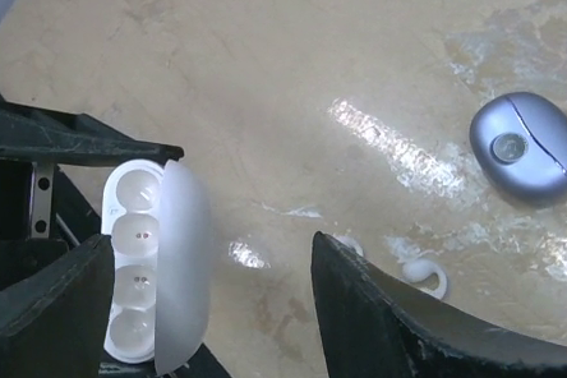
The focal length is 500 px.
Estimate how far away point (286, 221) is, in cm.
35.2
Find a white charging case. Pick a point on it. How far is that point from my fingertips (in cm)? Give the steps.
Where the fingertips would meet: at (211, 244), depth ≈ 14.9 cm
White charging case: at (156, 215), depth ≈ 16.6 cm
Forward = object depth − fingertip depth = 16.6 − 14.9 = 1.7 cm
Right of the fingertips ≈ -1.8 cm
Down from the fingertips ≈ -0.8 cm
Distance = √(forward² + right² + down²) = √(1.7² + (-1.8)² + (-0.8)²) = 2.6 cm
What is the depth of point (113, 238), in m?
0.162
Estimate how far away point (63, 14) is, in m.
0.557
